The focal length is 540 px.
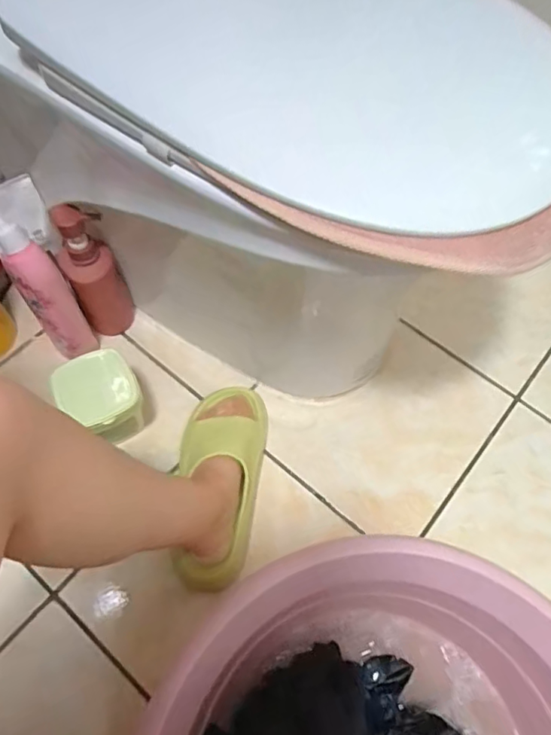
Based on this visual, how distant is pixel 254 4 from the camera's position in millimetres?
766

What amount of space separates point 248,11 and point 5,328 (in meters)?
0.588

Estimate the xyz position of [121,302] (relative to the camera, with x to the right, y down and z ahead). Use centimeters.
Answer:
(-21.6, -9.1, 75.3)

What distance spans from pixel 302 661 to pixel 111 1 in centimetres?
78.2

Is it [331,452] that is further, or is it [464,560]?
[331,452]

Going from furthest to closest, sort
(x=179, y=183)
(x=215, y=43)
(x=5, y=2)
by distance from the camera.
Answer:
(x=215, y=43) > (x=5, y=2) > (x=179, y=183)

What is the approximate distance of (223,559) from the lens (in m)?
0.647

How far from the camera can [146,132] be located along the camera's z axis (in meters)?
0.418

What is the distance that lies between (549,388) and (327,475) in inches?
14.63

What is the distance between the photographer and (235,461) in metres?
0.652

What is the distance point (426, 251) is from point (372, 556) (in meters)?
0.300

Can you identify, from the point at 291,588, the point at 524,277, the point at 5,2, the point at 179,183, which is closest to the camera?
the point at 179,183

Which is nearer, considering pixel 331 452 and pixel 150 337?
pixel 331 452

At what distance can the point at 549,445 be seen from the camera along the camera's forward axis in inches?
30.19

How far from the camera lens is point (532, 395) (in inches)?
31.84

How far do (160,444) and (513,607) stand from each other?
0.469 meters

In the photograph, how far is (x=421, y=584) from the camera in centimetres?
53.7

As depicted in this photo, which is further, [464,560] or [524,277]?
[524,277]

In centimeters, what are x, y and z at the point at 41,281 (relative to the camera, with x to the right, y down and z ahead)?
(-27.9, -10.2, 63.9)

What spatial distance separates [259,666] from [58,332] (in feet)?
1.613

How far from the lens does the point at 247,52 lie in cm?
84.7

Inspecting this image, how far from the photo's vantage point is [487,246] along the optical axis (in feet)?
1.270

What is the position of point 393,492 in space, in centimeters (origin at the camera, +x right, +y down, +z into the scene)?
(16.1, 17.1, 73.6)
